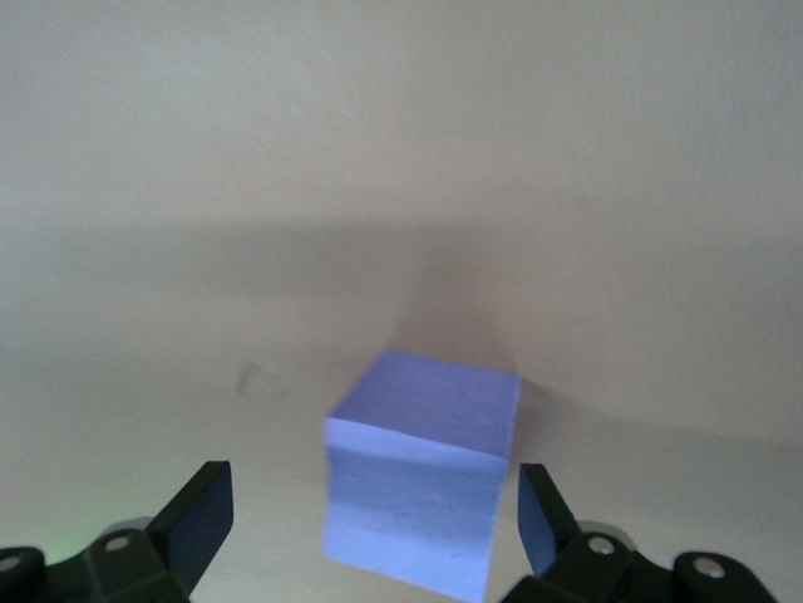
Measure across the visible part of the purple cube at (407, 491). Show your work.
Physical span ≈ 8.1 cm
Endpoints: (392, 576), (432, 359)
Span in the image = √((432 − 392)² + (576 − 359)²) = 221 px
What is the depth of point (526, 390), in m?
0.197
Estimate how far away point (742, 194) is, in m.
0.157
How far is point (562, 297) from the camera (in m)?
0.182
